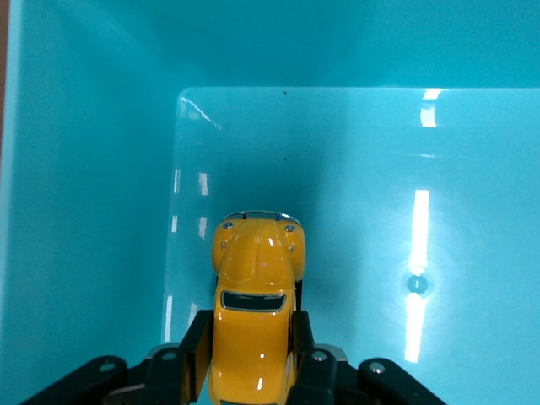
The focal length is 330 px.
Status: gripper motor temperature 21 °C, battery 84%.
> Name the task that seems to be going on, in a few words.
Moving a toy car with a gripper
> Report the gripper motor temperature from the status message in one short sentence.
The gripper motor temperature is 21 °C.
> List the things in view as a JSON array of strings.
["yellow toy car", "blue plastic bin", "black gripper fingers"]
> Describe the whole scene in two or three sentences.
A yellow toy car sits between the black fingers of a gripper, seen from above. Below and around it is a glossy blue plastic bin that looks otherwise empty. Bright reflections of light show on the bin's surface.
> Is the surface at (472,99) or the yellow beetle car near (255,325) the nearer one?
The yellow beetle car near (255,325)
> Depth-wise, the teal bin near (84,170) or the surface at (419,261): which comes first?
The teal bin near (84,170)
